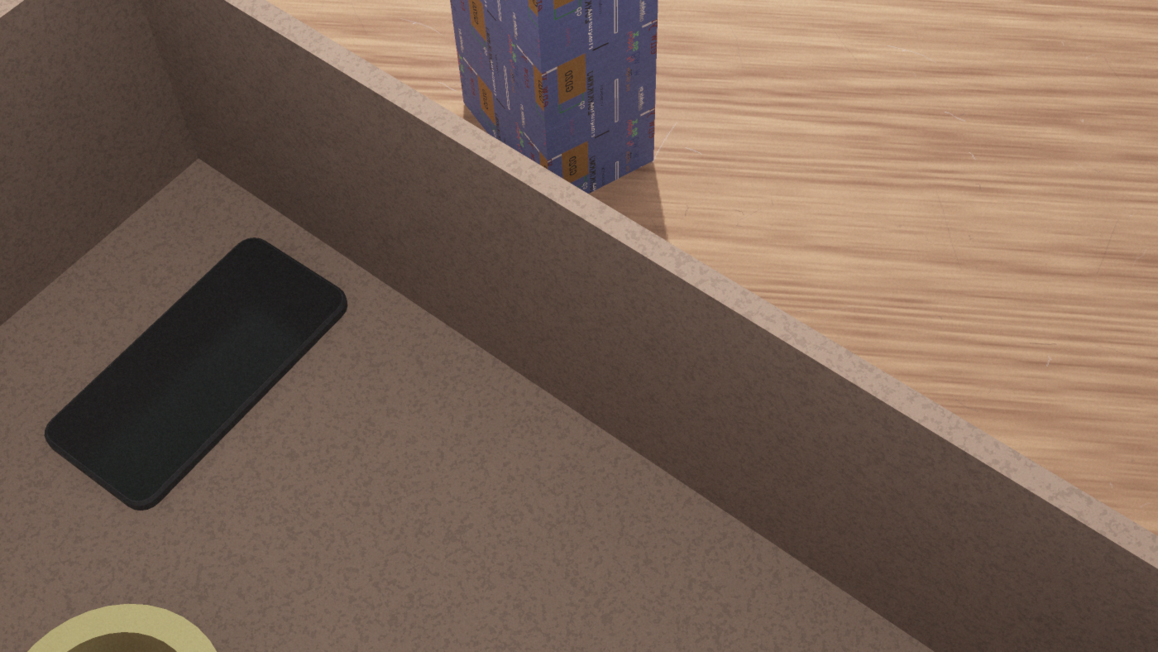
Q1. Depth reading at the phone near (195, 372), in cm? Answer in JSON.
A1. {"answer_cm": 75.5}

Q2. 110cm — is the spot at (312, 251) closer than that to the camera? Answer in JSON.
A2. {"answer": true}

Q3. closer to camera: the spot at (371, 88) or the spot at (434, 76)? Answer in JSON.
A3. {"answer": "spot at (371, 88)"}

Q4. The spot at (279, 216) or the spot at (925, 516), which one's closer? Answer in JSON.
A4. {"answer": "spot at (925, 516)"}

Q5. Guess how far the spot at (811, 322) is from the lens. [cm] Answer in JSON.
A5. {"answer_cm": 77.6}

